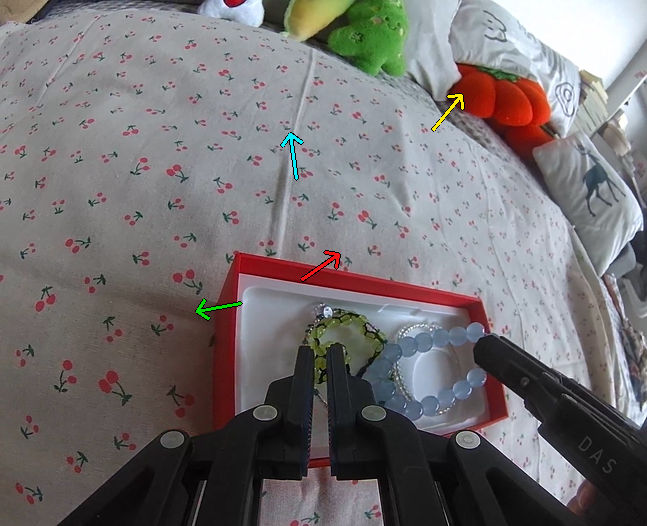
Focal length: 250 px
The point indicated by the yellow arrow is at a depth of 0.625m.
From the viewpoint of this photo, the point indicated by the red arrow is 0.228m away.
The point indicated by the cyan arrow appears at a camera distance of 0.274m.
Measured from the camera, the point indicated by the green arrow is 0.160m away.
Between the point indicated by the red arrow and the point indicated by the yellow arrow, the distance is 0.700m.
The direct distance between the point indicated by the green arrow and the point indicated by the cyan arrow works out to 0.199m.
